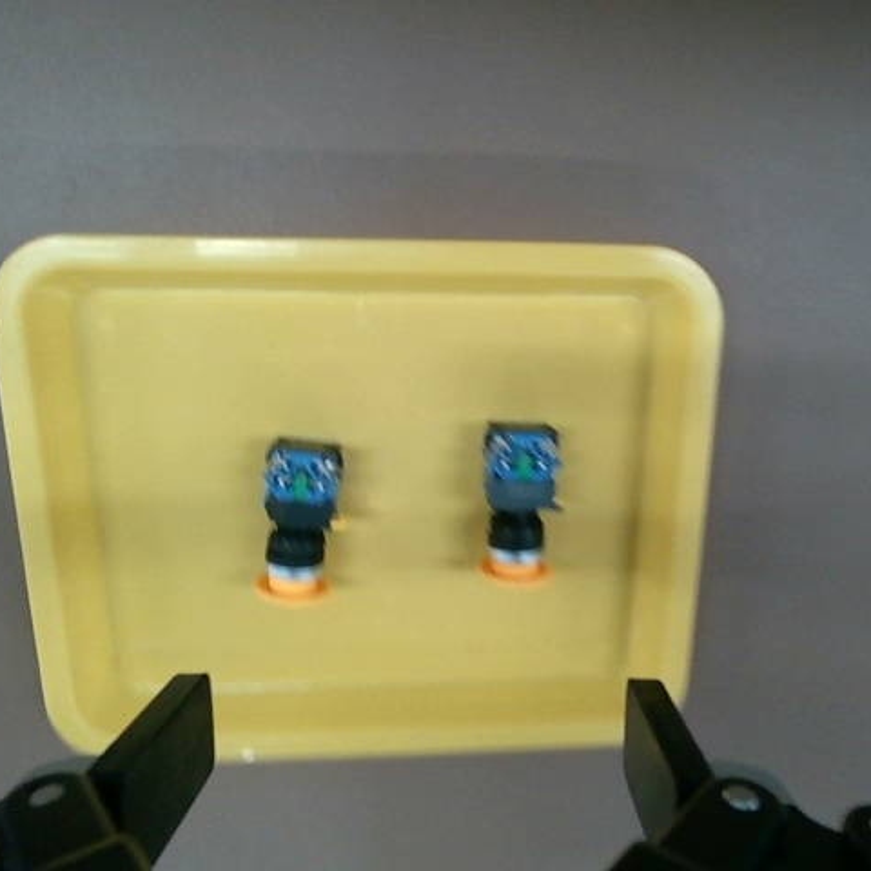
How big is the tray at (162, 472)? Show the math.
Actual span: about 33.5 cm
Opposite edges: (15, 496), (705, 507)
Span in the image = sqrt((705 - 15)^2 + (507 - 496)^2) = 690 px
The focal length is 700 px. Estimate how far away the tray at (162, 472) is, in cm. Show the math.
Depth = focal length * actual span / span in the image = 700 * 33.5 / 690 = 34.0 cm
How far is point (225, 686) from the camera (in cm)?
38.8
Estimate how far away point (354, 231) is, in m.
0.338
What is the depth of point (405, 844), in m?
0.419
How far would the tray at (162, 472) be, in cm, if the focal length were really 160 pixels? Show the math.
Depth = focal length * actual span / span in the image = 160 * 33.5 / 690 = 7.8 cm
